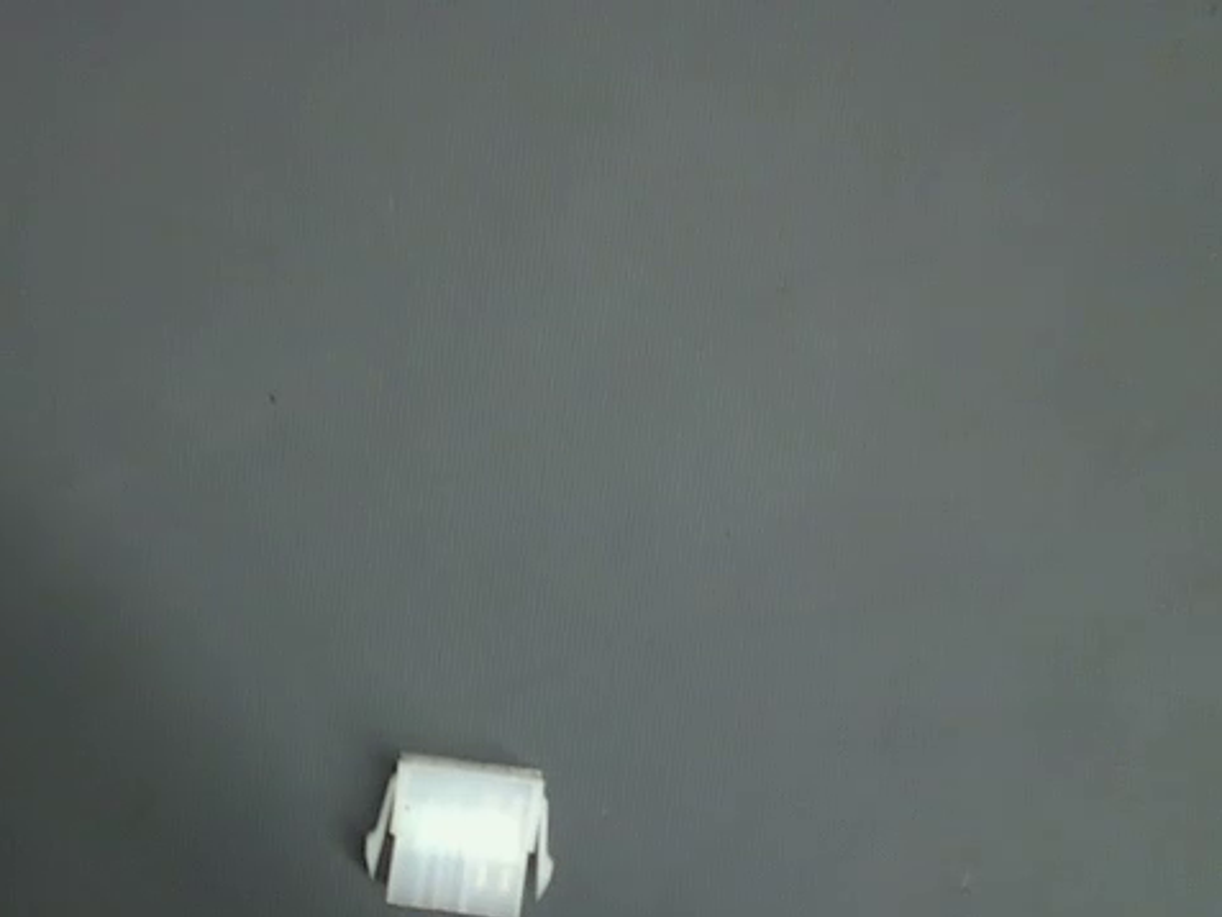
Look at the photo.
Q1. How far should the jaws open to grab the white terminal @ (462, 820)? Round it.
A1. 3 centimetres

